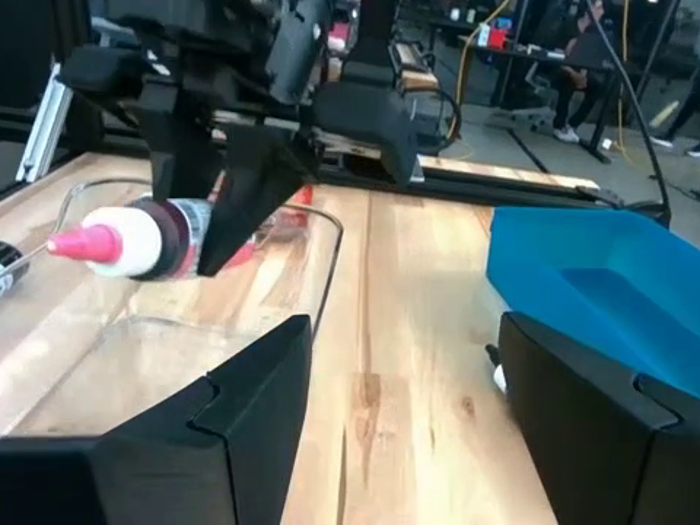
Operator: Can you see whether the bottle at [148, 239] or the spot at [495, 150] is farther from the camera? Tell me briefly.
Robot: The spot at [495, 150] is farther.
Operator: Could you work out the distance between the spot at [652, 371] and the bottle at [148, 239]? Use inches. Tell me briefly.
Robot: Around 11.3 in.
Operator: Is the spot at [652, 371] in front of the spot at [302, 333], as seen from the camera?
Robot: No.
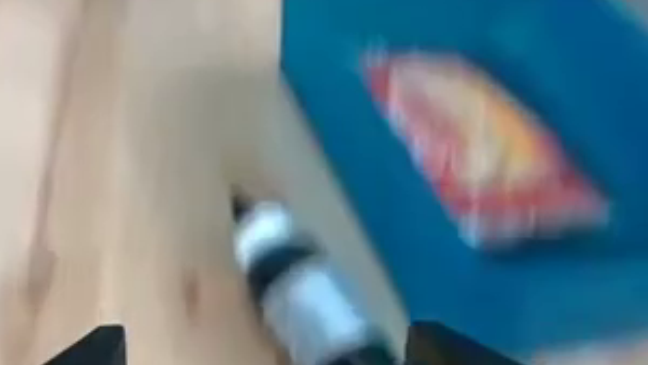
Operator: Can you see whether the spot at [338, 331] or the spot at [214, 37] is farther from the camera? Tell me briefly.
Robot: The spot at [214, 37] is farther.
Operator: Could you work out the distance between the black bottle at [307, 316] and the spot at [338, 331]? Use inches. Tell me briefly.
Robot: Around 0.5 in.
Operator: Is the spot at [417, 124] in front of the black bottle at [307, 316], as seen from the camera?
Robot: No.
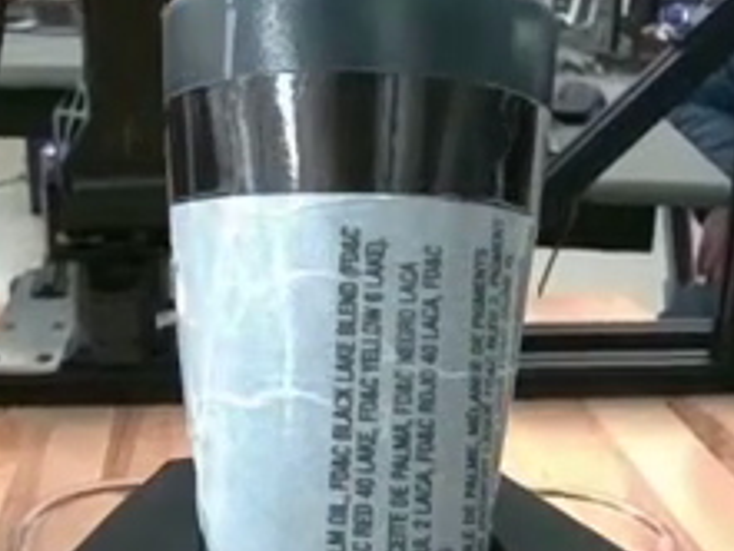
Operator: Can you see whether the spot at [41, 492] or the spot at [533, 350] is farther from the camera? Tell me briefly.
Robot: The spot at [533, 350] is farther.
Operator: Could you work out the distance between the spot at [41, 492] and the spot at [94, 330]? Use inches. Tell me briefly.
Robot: Around 4.9 in.
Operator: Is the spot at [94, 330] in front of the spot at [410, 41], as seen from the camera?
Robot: No.
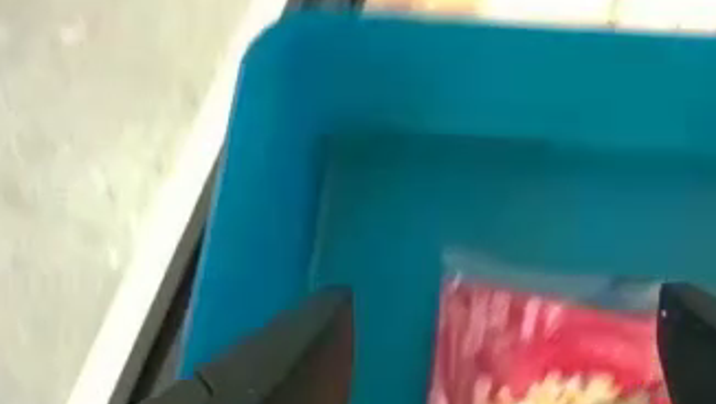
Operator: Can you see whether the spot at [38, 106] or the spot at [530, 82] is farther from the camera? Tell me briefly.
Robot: The spot at [38, 106] is farther.
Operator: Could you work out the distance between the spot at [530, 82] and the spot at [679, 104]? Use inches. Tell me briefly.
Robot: Around 1.8 in.
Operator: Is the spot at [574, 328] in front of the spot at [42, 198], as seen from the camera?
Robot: Yes.
